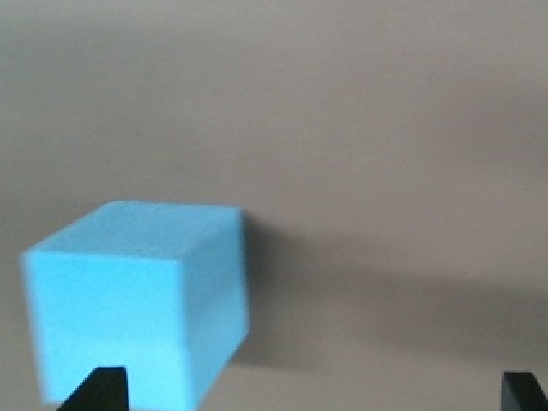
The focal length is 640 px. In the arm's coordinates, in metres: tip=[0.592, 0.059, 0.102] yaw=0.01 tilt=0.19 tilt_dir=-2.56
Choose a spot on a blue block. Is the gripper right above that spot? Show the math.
Blue block: pixel (134, 287)
Spot straight below the gripper: (374, 244)
Offset right in the image ≈ -0.076 m
Offset up in the image ≈ 0.003 m
Image right, in the arm's axes = (cos(yaw), sin(yaw)) = (cos(0.01), sin(0.01)) = (1.000, 0.010)
Image up, in the arm's axes = (-sin(yaw), cos(yaw)) = (-0.010, 1.000)
Move = offset right × image right + offset up × image up = -0.076 × (1.000, 0.010) + 0.003 × (-0.010, 1.000) = (-0.076, 0.002) m
Goal = tip + move = (0.592, 0.059) + (-0.076, 0.002) = (0.516, 0.061) m
Distance to move = √((-0.076)² + 0.002²) = 0.076 m
Lined up (within 0.02 m)? 0.076 ≥ 0.02, so no
